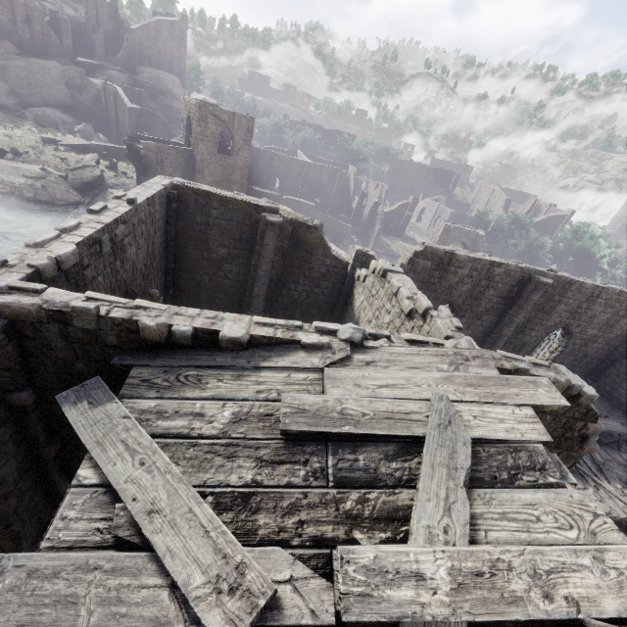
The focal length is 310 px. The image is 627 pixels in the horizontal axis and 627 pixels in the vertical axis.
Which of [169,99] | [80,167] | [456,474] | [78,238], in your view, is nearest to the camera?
[456,474]

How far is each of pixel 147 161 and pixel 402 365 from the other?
117 feet

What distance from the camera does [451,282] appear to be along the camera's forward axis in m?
17.0

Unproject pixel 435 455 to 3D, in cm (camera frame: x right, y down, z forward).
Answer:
(181, 210, 466)

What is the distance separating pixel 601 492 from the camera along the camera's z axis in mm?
13867

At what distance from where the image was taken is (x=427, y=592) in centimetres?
344

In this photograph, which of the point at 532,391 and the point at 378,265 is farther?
the point at 378,265

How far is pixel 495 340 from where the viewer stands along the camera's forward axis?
1914cm

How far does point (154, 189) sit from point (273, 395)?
1027 centimetres

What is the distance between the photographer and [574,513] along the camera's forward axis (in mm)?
4266

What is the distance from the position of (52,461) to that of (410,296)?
10.4m

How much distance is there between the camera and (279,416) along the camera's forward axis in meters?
5.15

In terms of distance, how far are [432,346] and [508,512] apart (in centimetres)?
354

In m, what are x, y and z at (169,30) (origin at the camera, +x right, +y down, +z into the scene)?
(-26.84, -52.85, 58.62)

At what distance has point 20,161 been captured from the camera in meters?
30.5

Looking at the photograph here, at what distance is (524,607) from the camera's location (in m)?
3.45

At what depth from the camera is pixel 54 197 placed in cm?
2827

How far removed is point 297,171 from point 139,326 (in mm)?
48807

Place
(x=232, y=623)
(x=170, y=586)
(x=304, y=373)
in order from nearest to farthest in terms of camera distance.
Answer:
(x=232, y=623) → (x=170, y=586) → (x=304, y=373)

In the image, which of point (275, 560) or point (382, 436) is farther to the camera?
point (382, 436)

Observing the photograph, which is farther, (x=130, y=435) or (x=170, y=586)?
(x=130, y=435)

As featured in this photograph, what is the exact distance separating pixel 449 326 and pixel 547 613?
5.69 metres

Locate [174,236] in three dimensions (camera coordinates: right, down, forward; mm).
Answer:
(-6263, -3475, 14164)
